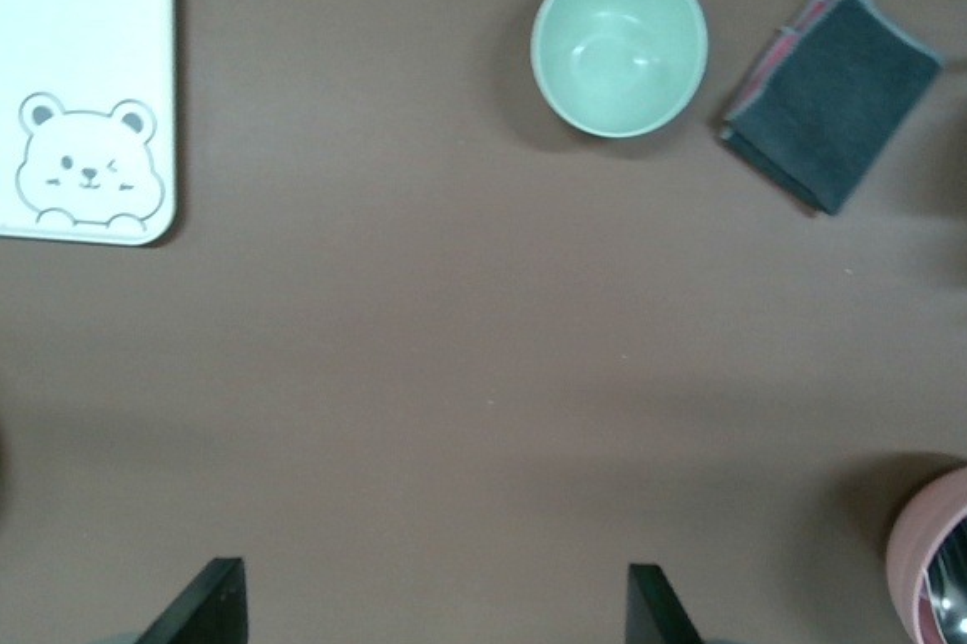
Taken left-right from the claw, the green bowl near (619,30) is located 11 centimeters right.
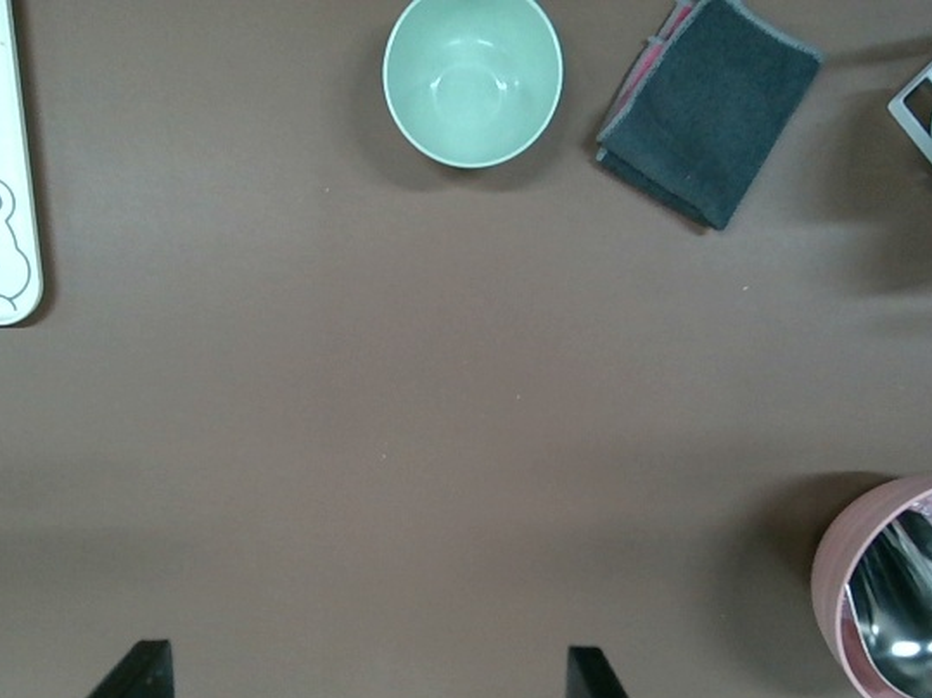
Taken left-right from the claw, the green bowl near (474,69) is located 5 centimeters right.
